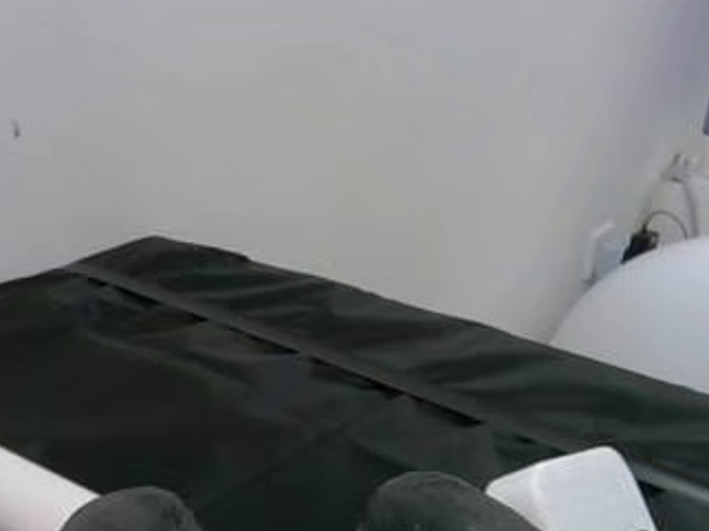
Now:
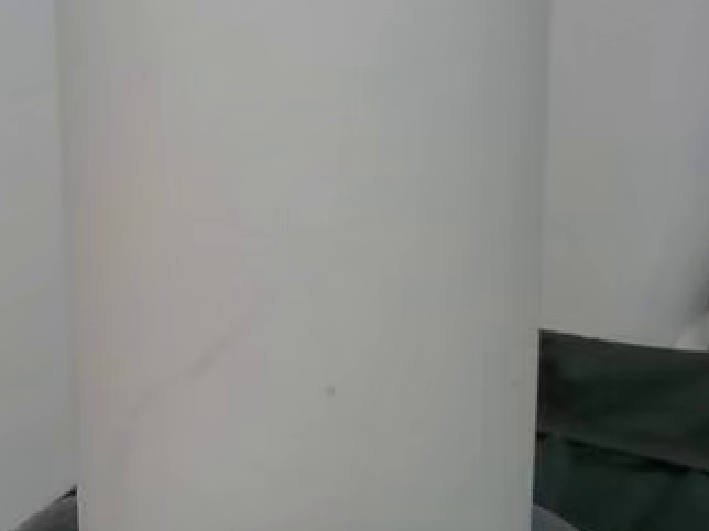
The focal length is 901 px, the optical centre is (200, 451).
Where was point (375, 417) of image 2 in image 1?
out of view
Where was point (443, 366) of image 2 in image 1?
out of view
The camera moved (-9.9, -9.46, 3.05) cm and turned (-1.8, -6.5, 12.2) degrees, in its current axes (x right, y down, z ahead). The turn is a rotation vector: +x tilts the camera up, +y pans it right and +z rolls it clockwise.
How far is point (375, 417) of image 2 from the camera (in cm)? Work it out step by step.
Match in image 1: out of view, so can't triangulate
Depth ≈ 5.7 cm
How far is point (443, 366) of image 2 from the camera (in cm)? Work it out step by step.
Match in image 1: out of view, so can't triangulate
Depth ≈ 5.8 cm
